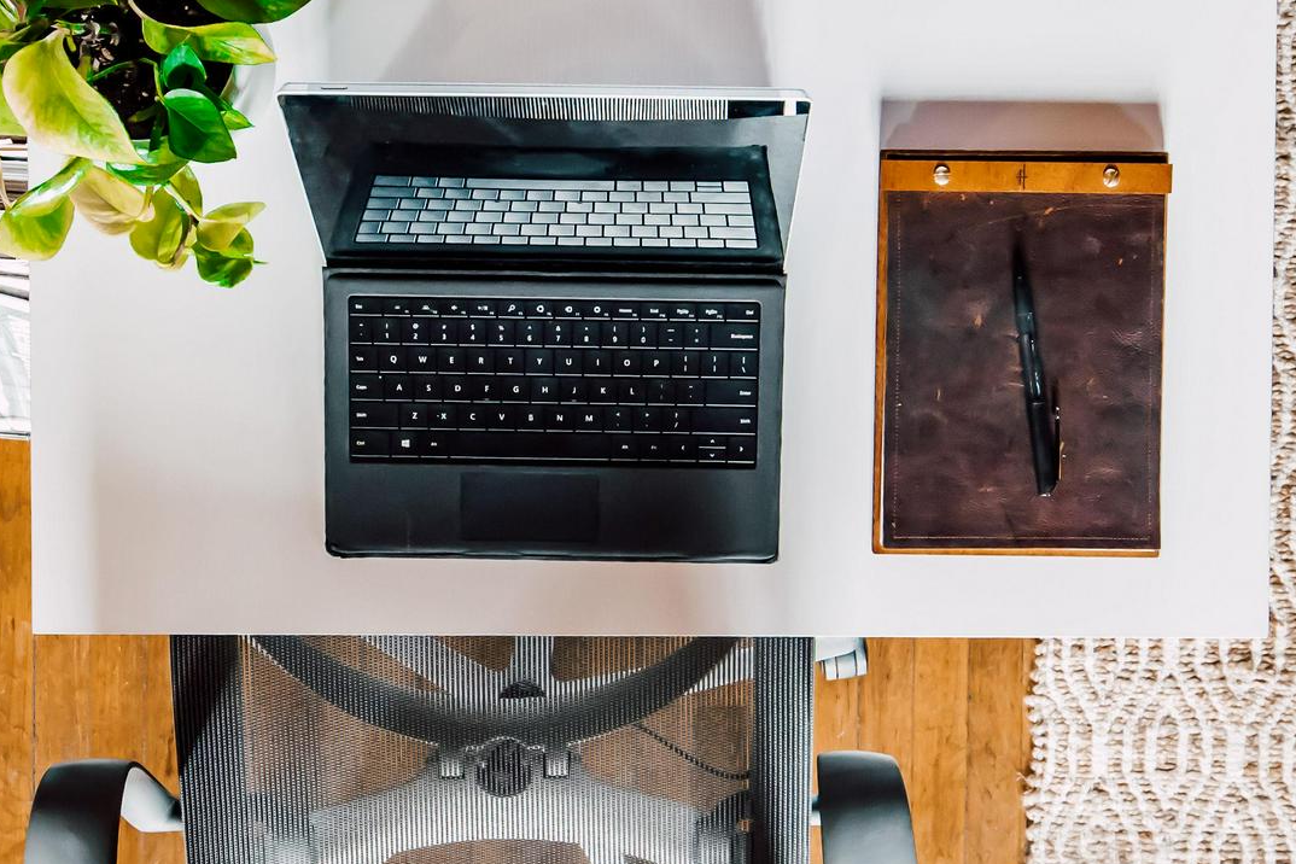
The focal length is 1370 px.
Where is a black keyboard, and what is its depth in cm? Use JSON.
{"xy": [550, 381], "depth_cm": 88.9}
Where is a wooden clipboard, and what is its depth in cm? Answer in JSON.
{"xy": [980, 352], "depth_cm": 89.9}
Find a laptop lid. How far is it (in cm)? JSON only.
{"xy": [547, 171], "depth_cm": 87.0}
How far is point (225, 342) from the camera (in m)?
0.93
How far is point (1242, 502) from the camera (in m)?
0.92
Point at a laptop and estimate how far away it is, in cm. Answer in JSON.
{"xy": [550, 316], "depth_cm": 88.2}
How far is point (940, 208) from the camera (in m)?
0.89
